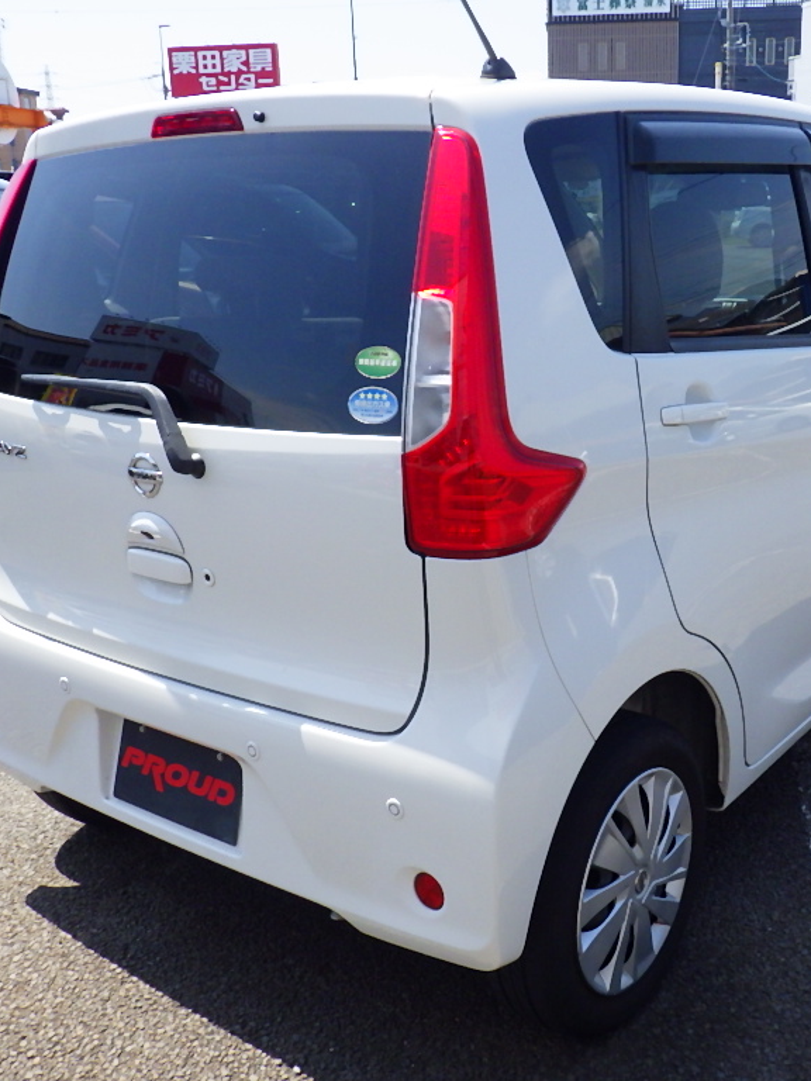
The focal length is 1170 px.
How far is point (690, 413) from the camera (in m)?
1.873
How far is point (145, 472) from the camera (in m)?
1.897
